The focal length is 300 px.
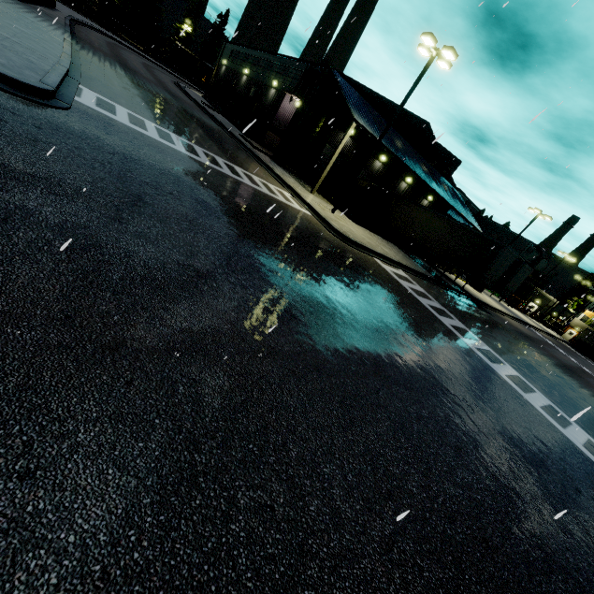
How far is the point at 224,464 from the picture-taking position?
2.79m

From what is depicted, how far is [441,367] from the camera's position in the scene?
819cm

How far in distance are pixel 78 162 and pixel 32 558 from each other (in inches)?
267

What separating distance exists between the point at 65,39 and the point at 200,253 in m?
19.9

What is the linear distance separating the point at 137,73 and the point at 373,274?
90.0 feet

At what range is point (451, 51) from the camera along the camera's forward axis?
48.5ft

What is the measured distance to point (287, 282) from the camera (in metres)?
7.03

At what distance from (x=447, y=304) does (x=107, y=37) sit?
5313 centimetres

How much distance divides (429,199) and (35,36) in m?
36.0

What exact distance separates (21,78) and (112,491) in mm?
10250

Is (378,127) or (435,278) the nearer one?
(435,278)

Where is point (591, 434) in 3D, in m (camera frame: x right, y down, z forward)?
(11.12, 5.19, 11.27)

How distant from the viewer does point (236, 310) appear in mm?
4950

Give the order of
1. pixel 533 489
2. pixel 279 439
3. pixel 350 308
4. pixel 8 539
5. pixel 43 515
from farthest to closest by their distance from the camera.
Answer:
1. pixel 350 308
2. pixel 533 489
3. pixel 279 439
4. pixel 43 515
5. pixel 8 539

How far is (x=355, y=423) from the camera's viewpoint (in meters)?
4.30

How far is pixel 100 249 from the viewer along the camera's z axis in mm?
4306

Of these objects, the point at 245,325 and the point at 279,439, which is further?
the point at 245,325

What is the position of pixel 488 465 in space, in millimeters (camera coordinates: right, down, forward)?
(3451, 3029, 5378)

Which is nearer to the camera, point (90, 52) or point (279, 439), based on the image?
point (279, 439)

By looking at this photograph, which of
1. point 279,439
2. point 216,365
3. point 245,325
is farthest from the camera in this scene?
point 245,325

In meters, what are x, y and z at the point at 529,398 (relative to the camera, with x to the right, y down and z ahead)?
(8.21, 3.59, 10.53)

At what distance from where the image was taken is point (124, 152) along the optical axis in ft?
26.5

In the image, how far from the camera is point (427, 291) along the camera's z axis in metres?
17.1
